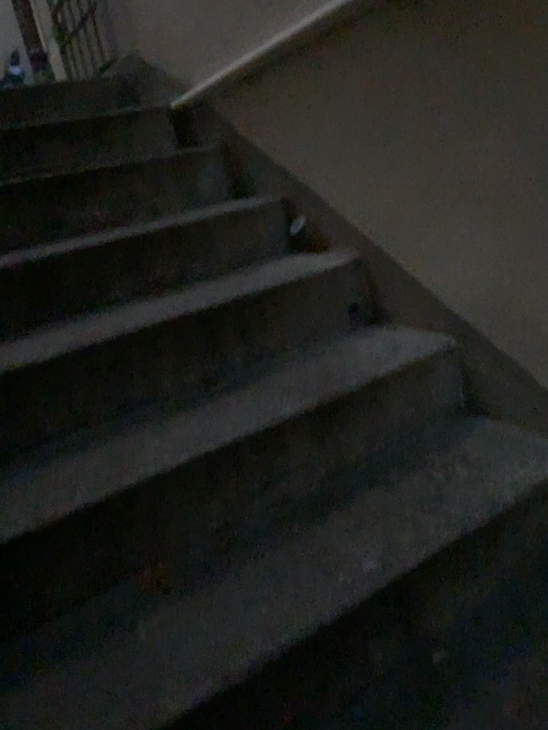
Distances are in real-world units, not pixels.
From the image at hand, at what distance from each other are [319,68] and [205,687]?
4.58ft

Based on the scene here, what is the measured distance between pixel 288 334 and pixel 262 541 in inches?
23.7

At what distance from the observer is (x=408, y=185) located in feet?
4.63

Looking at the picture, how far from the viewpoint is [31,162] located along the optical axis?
194 centimetres

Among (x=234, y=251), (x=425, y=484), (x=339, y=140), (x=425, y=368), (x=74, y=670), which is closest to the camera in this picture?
(x=74, y=670)

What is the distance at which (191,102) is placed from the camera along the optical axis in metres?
2.25

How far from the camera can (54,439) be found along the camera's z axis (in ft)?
4.16

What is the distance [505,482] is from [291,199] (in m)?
1.07

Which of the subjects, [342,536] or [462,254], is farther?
[462,254]

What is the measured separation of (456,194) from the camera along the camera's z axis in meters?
1.29

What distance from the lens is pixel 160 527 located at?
43.5 inches

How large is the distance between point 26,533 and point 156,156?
1404 millimetres

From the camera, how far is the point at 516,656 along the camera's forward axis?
3.28ft

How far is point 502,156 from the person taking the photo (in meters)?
1.16

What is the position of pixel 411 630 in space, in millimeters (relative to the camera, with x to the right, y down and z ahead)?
(236, 467, 1044)

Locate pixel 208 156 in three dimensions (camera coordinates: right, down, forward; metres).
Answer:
(-0.22, -0.68, 2.07)

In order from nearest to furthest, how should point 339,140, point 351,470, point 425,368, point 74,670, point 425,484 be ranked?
point 74,670 < point 425,484 < point 351,470 < point 425,368 < point 339,140

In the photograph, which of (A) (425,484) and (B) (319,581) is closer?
(B) (319,581)

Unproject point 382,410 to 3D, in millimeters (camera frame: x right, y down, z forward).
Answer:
(243, 119, 1354)

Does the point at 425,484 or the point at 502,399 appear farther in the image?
the point at 502,399

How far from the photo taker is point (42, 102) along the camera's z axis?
89.3 inches

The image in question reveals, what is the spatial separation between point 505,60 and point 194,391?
902 mm

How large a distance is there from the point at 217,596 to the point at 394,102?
1.08 m
